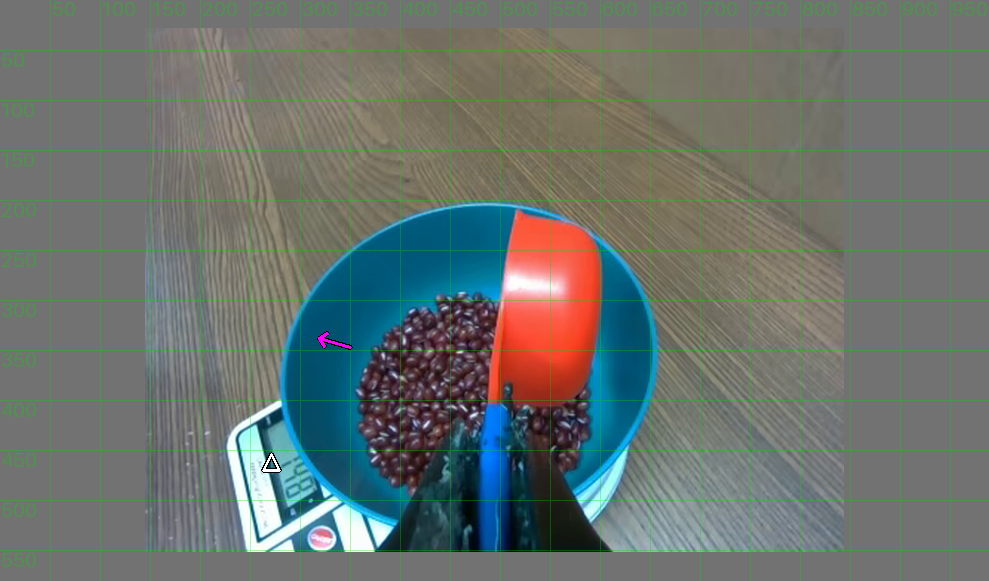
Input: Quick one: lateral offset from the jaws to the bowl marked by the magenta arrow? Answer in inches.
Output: Left: 4 in.
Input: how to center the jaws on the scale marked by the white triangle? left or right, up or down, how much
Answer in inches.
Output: Left: 5 in, then down: 5 in.
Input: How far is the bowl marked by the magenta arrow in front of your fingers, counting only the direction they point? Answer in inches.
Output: 5 in.
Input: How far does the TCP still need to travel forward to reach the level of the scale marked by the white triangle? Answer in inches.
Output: 5 in.
